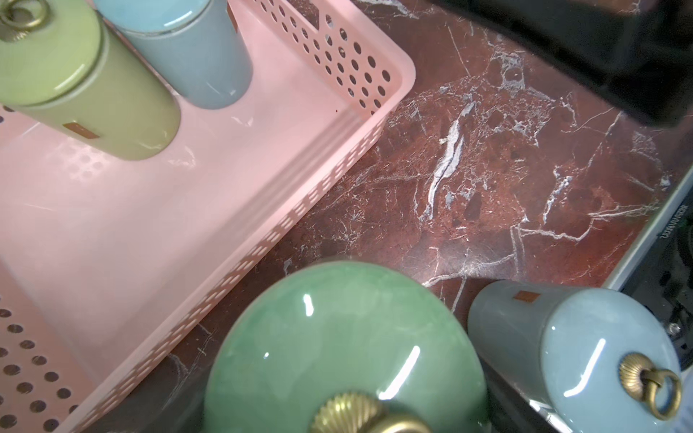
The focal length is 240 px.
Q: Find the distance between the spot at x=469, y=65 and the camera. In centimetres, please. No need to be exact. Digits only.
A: 26
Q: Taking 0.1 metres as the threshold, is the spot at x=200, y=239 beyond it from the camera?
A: Yes.
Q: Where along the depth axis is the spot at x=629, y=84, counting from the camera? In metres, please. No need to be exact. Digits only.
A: 0.06
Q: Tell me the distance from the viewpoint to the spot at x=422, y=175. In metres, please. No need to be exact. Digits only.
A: 0.24
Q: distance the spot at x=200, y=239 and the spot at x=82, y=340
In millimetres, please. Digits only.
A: 117
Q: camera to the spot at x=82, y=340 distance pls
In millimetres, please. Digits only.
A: 200
